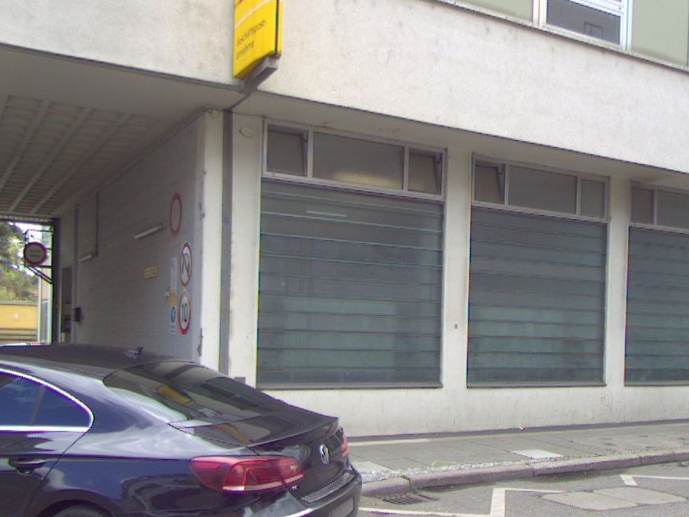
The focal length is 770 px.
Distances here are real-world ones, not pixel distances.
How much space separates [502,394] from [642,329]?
11.6 ft

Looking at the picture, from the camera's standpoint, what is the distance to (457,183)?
11.6 metres

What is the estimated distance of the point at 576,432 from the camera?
10835 millimetres

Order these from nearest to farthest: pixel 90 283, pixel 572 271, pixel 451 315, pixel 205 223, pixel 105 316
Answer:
1. pixel 205 223
2. pixel 451 315
3. pixel 572 271
4. pixel 105 316
5. pixel 90 283

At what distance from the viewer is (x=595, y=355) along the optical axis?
12.9m

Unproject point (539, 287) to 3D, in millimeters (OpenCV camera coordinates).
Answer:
(3133, 455, 12383)

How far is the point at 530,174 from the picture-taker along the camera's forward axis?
13.4m

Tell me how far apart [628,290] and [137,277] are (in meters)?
8.34

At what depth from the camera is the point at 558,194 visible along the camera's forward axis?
14454mm

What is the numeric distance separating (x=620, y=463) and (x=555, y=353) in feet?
11.5

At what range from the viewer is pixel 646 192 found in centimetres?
1371

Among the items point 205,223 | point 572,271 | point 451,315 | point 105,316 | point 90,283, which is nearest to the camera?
point 205,223

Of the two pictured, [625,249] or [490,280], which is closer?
[490,280]

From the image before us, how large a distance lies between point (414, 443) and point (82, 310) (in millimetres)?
9483

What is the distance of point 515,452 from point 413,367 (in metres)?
2.43

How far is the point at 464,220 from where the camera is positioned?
11.6m

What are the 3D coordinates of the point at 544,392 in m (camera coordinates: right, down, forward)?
(3.25, 2.08, 12.29)

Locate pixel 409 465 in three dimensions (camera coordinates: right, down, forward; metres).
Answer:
(0.70, 2.14, 8.12)

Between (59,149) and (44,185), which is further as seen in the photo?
(44,185)

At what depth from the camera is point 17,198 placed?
1821 cm

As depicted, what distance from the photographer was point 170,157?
1085 cm

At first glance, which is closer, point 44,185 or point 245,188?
point 245,188

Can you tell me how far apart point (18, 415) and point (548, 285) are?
31.7 ft
